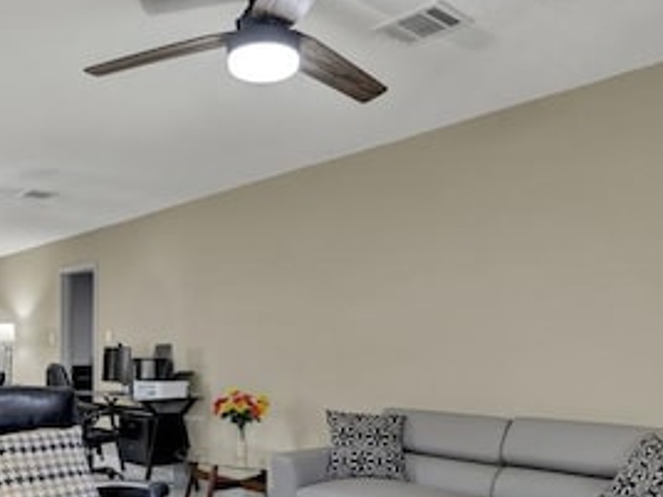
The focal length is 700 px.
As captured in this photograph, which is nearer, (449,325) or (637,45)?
(637,45)

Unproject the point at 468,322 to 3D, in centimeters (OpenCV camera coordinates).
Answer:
(79, 46, 427)

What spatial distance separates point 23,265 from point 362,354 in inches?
228

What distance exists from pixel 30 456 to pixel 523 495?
93.9 inches

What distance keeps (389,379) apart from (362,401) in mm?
273

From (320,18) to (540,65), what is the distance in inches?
46.7

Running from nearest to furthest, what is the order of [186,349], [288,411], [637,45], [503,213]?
[637,45]
[503,213]
[288,411]
[186,349]

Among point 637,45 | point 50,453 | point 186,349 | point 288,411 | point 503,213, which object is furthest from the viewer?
point 186,349

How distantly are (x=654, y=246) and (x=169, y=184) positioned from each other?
3.55 meters

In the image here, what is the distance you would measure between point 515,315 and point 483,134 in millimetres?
1074

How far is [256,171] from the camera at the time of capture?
17.8ft

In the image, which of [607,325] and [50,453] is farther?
[607,325]

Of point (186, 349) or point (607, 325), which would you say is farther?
point (186, 349)

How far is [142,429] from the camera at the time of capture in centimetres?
561

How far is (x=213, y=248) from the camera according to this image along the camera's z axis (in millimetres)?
6033

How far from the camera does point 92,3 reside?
2741mm

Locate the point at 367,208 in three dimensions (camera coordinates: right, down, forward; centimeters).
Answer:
(22, -24, 489)

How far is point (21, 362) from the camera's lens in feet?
28.5

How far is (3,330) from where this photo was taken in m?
8.67

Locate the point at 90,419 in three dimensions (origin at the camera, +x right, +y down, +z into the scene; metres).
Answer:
(-2.13, 1.50, 5.78)

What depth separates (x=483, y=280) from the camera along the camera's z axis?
13.9ft

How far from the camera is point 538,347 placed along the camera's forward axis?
3962 mm

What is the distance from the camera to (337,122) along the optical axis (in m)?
4.35
